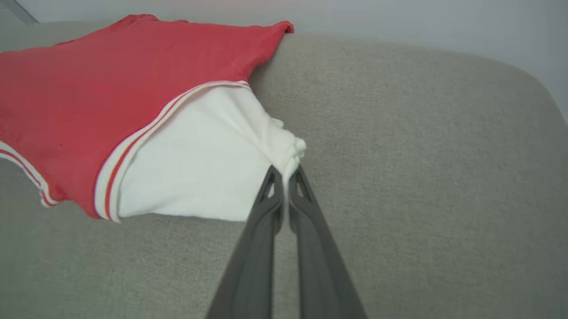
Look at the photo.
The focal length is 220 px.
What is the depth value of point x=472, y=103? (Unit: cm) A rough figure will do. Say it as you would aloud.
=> twenty-six centimetres
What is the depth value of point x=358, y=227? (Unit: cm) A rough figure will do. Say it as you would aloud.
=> twenty centimetres
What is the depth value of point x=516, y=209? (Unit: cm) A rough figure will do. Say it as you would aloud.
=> twenty centimetres
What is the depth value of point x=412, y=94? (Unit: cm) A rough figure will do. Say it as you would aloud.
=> twenty-seven centimetres
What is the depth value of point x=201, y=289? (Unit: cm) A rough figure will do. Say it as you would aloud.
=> nineteen centimetres
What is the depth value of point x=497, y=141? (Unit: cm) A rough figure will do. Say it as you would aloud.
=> twenty-four centimetres
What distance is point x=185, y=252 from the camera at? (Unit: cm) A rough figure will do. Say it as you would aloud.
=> twenty centimetres
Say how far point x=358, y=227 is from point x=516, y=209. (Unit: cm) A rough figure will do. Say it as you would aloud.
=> sixteen centimetres
